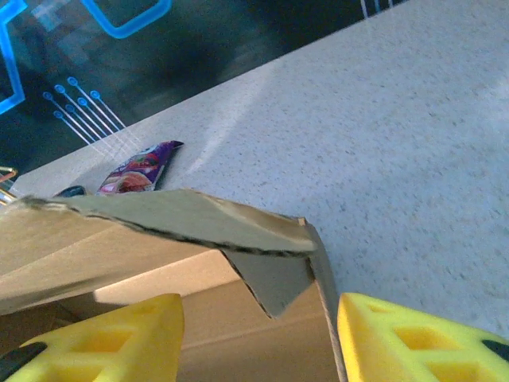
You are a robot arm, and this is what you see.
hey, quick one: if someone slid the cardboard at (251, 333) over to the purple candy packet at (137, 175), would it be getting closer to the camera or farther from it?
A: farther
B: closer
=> A
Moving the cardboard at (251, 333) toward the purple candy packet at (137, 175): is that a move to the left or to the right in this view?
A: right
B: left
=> B
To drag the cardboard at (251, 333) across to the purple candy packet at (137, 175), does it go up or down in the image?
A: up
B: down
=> A
